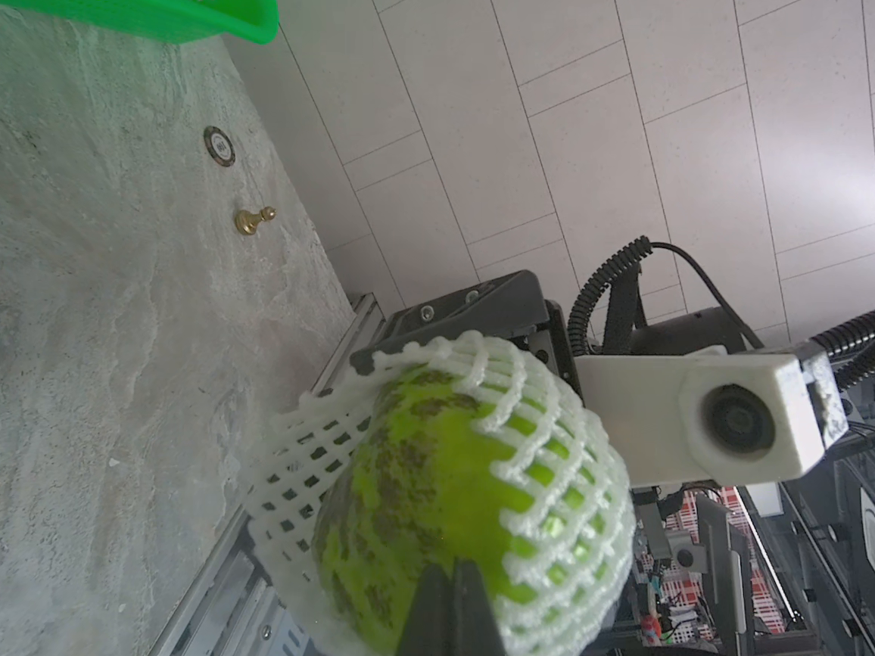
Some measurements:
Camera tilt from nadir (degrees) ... 71
